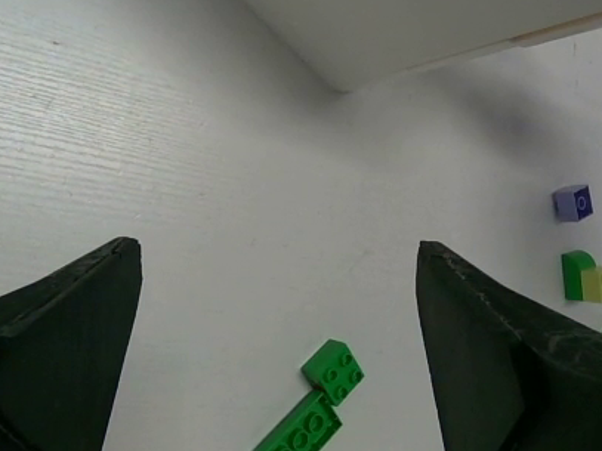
Q1. Could you tell me the width of the dark green lego at x=332, y=370?
A1. Approx. 3.6 cm

Q2. Which of the dark green lego at x=332, y=370 and the purple lego at x=571, y=200 is the camera farther from?
A2. The purple lego

